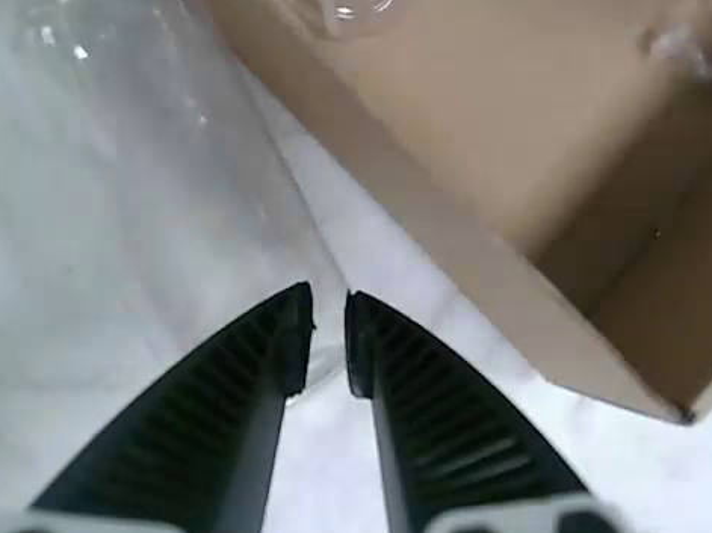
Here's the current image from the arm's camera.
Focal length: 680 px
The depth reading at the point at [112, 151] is 16.4 cm.
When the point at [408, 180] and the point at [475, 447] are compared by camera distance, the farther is the point at [408, 180].
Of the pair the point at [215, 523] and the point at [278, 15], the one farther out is the point at [278, 15].
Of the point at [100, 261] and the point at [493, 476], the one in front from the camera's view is the point at [493, 476].
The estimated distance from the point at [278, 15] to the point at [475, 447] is 7.9 cm.
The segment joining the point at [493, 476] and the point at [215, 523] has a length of 3.5 cm.
